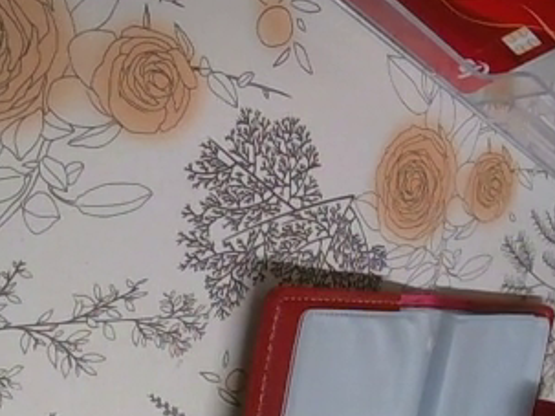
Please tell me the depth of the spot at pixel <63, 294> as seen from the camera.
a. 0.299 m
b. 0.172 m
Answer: b
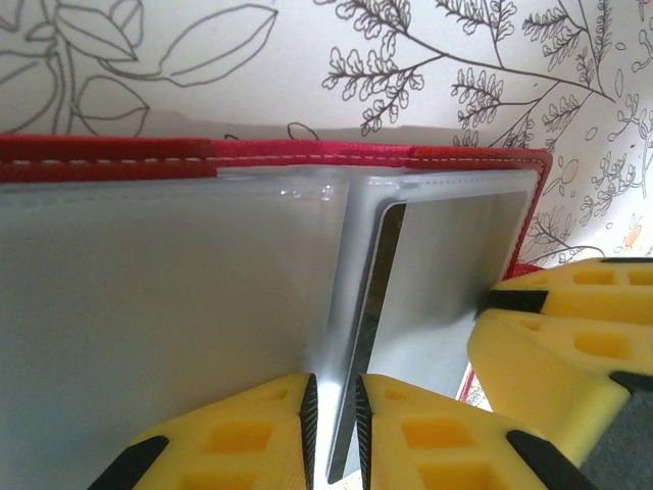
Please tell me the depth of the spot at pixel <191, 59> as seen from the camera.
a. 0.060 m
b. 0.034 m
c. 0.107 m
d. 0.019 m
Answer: a
